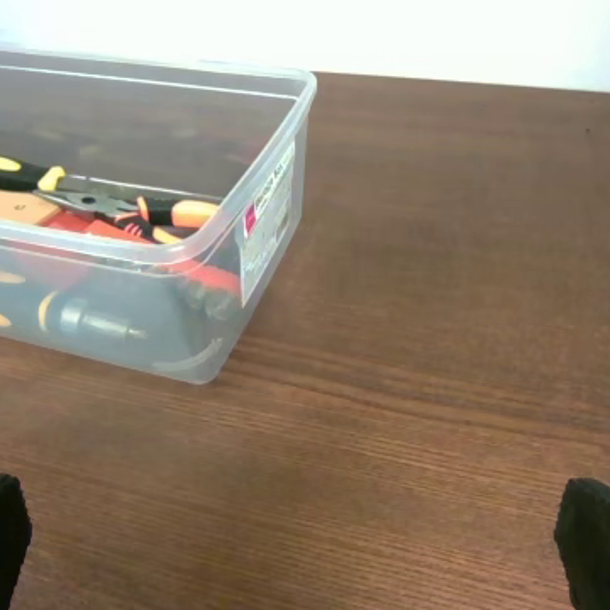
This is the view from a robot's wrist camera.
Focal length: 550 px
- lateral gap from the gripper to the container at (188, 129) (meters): left 0.073
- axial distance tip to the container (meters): 0.322
